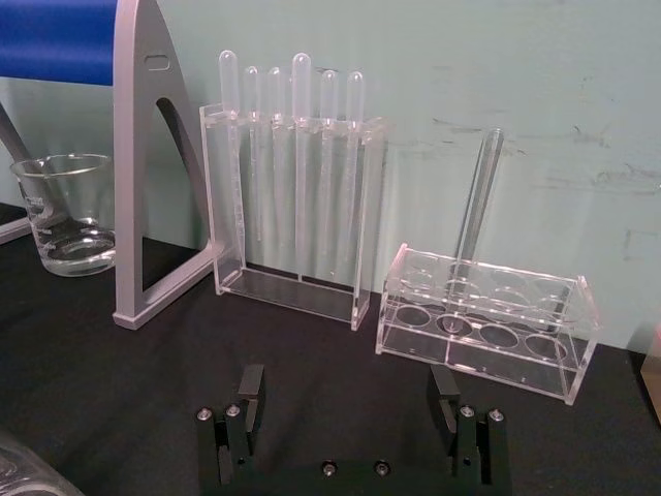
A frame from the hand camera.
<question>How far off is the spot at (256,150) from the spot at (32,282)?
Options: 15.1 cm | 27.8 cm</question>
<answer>27.8 cm</answer>
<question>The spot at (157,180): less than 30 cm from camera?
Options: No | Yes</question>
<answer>No</answer>
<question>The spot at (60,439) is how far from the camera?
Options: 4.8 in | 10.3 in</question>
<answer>10.3 in</answer>
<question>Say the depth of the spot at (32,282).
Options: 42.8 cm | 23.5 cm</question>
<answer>42.8 cm</answer>
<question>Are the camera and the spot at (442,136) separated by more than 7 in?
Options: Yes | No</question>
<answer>Yes</answer>
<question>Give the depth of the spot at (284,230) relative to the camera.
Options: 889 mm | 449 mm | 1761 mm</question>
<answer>449 mm</answer>
